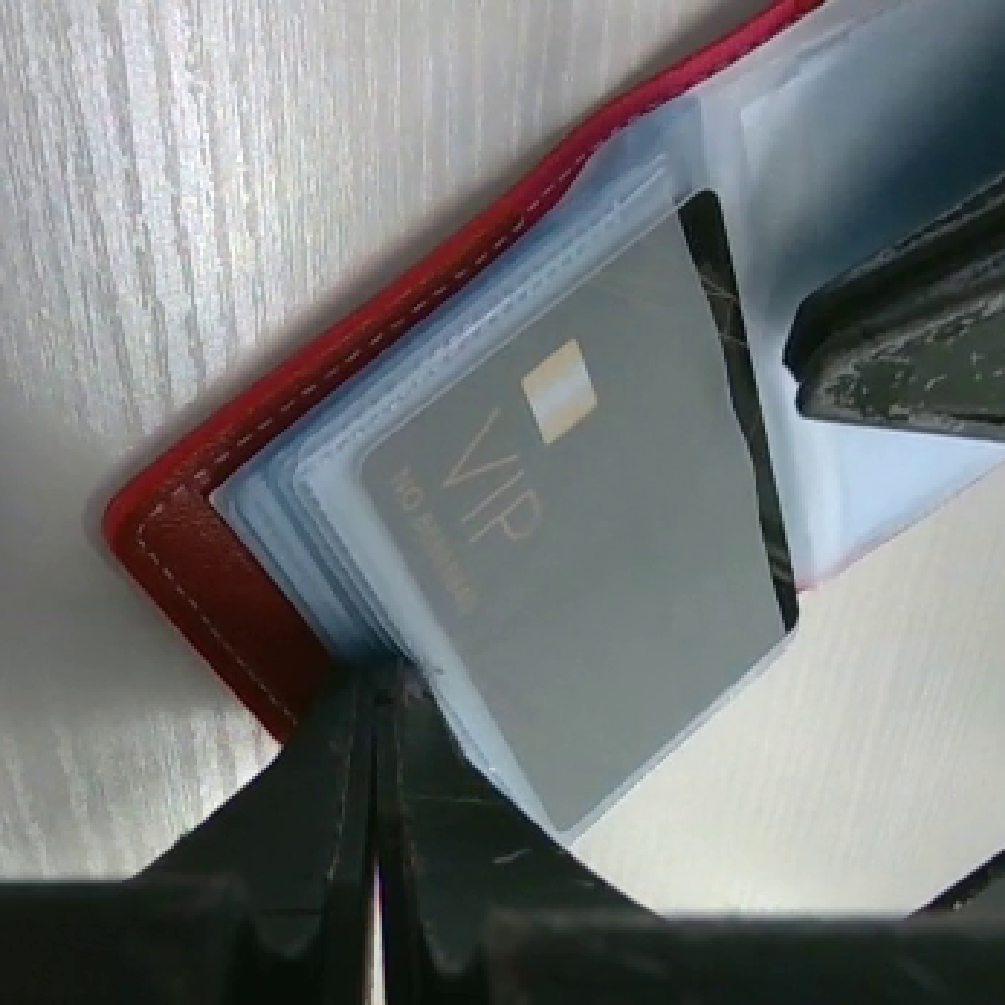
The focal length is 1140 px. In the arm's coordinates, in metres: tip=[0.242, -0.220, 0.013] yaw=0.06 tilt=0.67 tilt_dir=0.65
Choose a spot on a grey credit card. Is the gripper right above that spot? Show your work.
Grey credit card: at (574, 502)
Going straight down, the gripper lands at: (356, 674)
Gap right in the picture ≈ 0.026 m
Gap up in the picture ≈ 0.023 m
Picture right, in the arm's axes = (cos(yaw), sin(yaw)) = (cos(0.06), sin(0.06)) = (0.998, 0.060)
Picture up, in the arm's axes = (-sin(yaw), cos(yaw)) = (-0.060, 0.998)
Move = gap right * picture right + gap up * picture up = 0.026 * (0.998, 0.060) + 0.023 * (-0.060, 0.998) = (0.025, 0.025) m
Goal = tip + move = (0.242, -0.220) + (0.025, 0.025) = (0.267, -0.195) m
Length of the move = sqrt(0.025^2 + 0.025^2) = 0.035 m
Lined up (within 0.02 m)? 0.035 >= 0.02, so no
